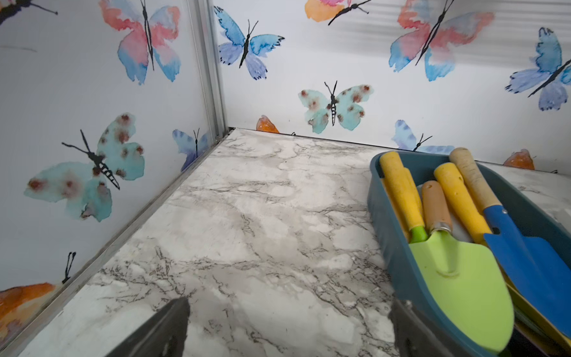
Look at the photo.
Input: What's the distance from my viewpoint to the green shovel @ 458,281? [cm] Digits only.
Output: 17.3
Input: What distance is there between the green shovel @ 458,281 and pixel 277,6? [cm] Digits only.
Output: 46.3
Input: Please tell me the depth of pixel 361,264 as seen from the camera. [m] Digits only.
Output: 0.238
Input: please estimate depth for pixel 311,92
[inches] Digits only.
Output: 18.6
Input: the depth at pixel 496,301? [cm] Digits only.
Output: 15.8
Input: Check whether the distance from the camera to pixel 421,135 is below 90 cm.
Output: yes
